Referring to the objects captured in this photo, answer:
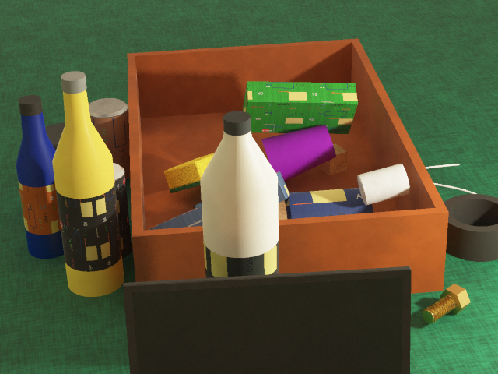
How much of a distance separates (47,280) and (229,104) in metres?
0.567

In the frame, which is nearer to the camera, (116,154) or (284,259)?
(284,259)

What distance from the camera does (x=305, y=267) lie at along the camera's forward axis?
4.649 feet

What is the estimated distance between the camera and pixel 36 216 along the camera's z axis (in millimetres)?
1518

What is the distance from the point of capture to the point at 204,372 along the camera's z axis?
46.61 inches

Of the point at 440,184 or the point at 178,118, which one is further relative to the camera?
the point at 178,118

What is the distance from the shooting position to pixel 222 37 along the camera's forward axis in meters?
2.266

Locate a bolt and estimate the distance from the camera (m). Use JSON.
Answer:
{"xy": [447, 304], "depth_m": 1.394}

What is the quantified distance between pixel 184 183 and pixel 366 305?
53.6 centimetres

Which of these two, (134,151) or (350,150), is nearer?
(134,151)

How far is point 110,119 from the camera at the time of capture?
167.7cm

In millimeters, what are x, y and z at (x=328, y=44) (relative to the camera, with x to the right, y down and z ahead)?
(137, -245, 1906)

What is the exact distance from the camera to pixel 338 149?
5.715 ft

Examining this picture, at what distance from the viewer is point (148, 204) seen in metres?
1.671

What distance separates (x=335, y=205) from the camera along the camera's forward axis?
1505mm

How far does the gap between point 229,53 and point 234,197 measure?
0.719 m

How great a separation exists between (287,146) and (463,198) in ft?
0.905

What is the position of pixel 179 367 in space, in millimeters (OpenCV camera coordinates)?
(-74, 192, 1180)
